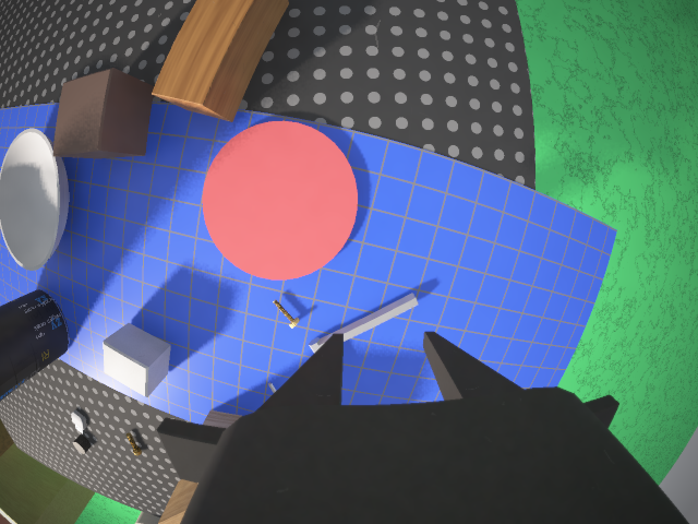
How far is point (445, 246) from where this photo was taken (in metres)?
0.18

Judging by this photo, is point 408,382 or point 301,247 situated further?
point 408,382

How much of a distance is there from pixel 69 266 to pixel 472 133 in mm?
315

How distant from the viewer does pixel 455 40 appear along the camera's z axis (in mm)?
150

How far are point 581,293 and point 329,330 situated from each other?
192 mm

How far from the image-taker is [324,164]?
0.16 metres

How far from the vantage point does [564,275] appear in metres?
0.18

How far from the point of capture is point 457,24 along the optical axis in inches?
5.77

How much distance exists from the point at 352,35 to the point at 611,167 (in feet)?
4.76

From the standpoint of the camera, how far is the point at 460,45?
0.15 metres

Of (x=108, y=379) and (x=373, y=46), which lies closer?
(x=373, y=46)

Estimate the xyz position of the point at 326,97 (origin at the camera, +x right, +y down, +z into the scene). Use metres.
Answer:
(-0.013, -0.094, 0.159)

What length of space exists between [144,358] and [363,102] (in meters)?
0.21

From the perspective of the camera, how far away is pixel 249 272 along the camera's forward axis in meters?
0.18

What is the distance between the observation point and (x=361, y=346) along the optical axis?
0.634 feet

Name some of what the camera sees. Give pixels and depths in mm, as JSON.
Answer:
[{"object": "bowl", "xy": [33, 199], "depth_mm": 160}, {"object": "bolt", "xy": [287, 314], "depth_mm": 183}, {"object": "cube", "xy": [103, 116], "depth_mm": 113}, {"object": "block", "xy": [217, 55], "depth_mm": 114}, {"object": "coaster", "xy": [279, 200], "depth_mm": 168}, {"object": "hex key", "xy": [370, 320], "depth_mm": 181}]

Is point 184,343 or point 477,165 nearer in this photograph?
point 477,165

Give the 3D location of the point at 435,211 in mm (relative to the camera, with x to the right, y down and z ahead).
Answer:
(51, -30, 174)
